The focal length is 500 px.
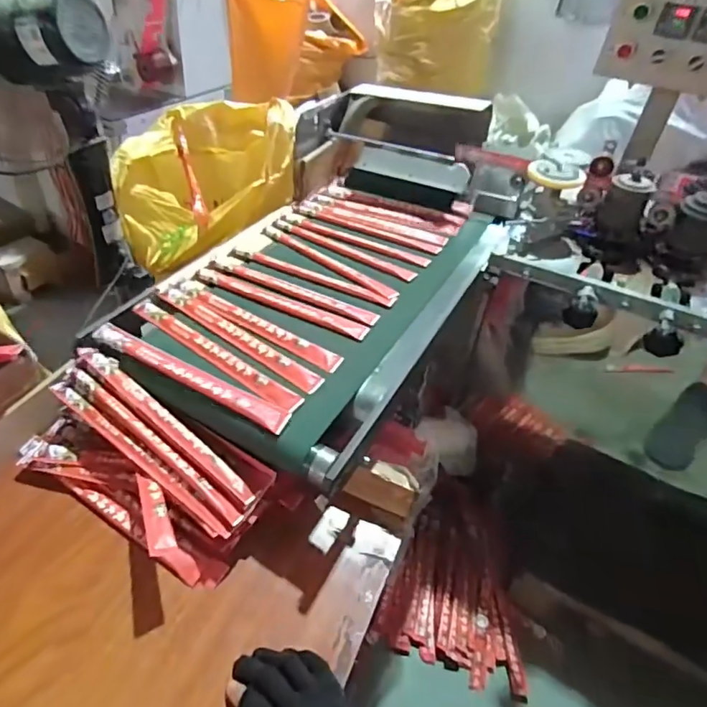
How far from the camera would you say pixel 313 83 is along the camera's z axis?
2.060 m

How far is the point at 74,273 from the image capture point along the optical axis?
1658mm

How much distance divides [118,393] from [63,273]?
1263 mm

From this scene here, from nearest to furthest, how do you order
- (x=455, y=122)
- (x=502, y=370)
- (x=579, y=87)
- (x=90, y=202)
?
1. (x=90, y=202)
2. (x=455, y=122)
3. (x=502, y=370)
4. (x=579, y=87)

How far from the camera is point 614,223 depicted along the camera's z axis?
0.892 m

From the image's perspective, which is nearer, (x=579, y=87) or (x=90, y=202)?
(x=90, y=202)

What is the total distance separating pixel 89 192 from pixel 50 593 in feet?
1.917

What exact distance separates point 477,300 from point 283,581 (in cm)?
57.7

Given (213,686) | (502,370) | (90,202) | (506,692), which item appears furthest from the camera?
(502,370)

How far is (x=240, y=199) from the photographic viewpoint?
3.010 ft

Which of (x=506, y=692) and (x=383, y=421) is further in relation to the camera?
(x=506, y=692)

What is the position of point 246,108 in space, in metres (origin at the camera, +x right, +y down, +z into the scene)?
(-0.233, -0.535, 1.039)

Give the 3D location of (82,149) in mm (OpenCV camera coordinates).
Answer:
(-428, -323, 734)

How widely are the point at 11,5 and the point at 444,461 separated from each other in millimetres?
995

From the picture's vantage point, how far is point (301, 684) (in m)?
0.498

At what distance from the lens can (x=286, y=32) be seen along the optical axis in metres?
1.579

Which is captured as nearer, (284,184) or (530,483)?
(284,184)

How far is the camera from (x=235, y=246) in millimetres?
852

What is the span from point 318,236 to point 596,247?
0.485 meters

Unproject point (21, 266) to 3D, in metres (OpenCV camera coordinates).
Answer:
(-1.031, -0.271, 1.446)

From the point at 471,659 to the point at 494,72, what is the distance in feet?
6.420

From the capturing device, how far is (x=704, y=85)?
2.912ft

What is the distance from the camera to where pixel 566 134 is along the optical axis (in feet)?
5.802
